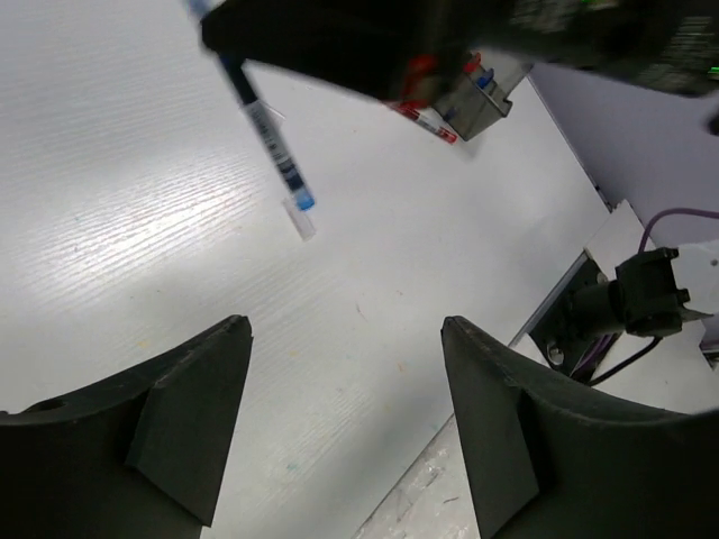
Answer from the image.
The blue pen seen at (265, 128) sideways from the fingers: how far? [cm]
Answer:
Left by 3.8 cm.
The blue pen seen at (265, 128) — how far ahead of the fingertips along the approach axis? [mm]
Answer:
Approx. 95 mm.
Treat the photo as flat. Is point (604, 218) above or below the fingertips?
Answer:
Above.
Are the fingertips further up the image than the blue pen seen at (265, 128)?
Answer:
No.
